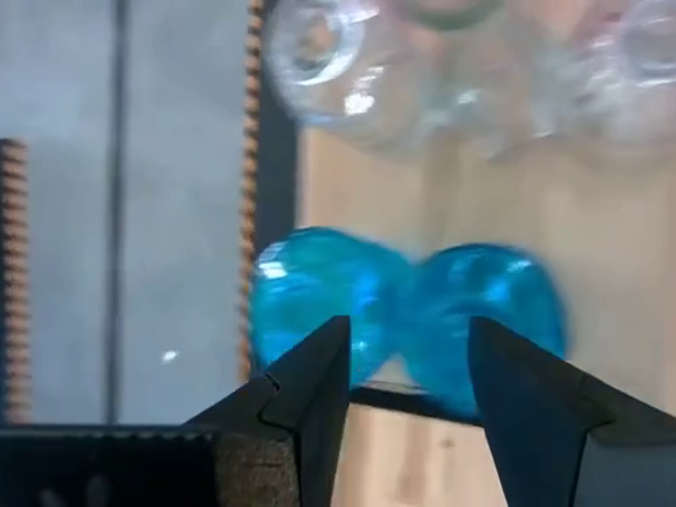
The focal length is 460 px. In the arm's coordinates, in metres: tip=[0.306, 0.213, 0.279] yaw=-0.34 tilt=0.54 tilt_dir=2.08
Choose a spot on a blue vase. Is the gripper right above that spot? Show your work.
Blue vase: at (326, 273)
Going straight down, the gripper lands at: (506, 293)
Error right in the picture ≈ -0.056 m
Error up in the picture ≈ 0.013 m
Picture right, in the arm's axes = (cos(yaw), sin(yaw)) = (cos(-0.34), sin(-0.34)) = (0.943, -0.333)
Picture up, in the arm's axes = (-sin(yaw), cos(yaw)) = (0.333, 0.943)
Move = error right × picture right + error up × picture up = -0.056 × (0.943, -0.333) + 0.013 × (0.333, 0.943) = (-0.048, 0.031) m
Goal = tip + move = (0.306, 0.213) + (-0.048, 0.031) = (0.258, 0.244) m
Length of the move = √((-0.048)² + 0.031²) = 0.057 m
Lined up (within 0.02 m)? 0.057 ≥ 0.02, so no
